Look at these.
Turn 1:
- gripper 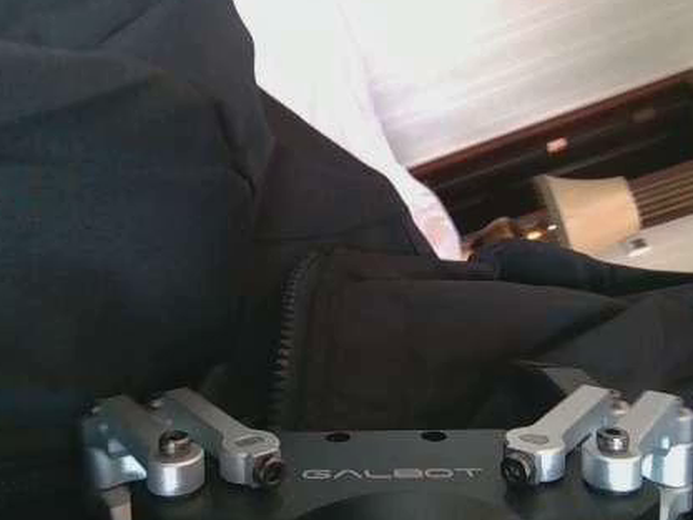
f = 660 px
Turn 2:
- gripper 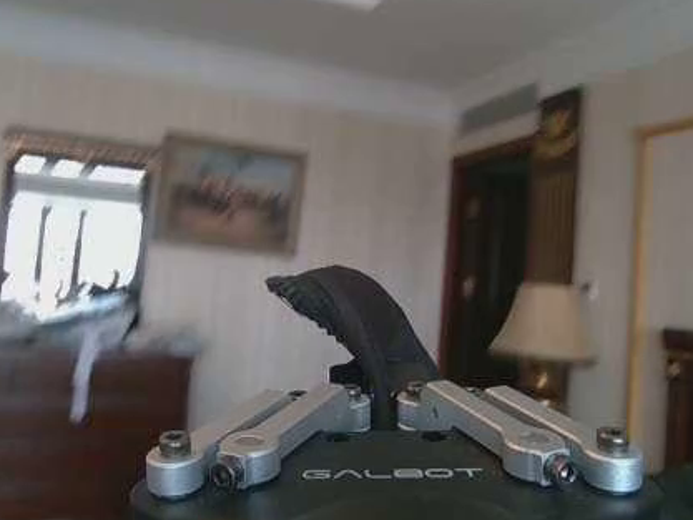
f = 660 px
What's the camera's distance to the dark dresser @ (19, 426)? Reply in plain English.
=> The depth is 281 centimeters.
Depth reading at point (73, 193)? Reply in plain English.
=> Estimated at 328 centimeters.
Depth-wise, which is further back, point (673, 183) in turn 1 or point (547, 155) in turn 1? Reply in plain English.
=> Point (547, 155) in turn 1 sits farther back.
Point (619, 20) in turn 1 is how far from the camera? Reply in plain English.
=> The camera is 345 centimeters from point (619, 20) in turn 1.
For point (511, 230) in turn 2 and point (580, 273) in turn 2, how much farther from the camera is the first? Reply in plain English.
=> The gap is 99 centimeters.
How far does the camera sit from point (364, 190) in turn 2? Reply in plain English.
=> 395 centimeters, roughly.
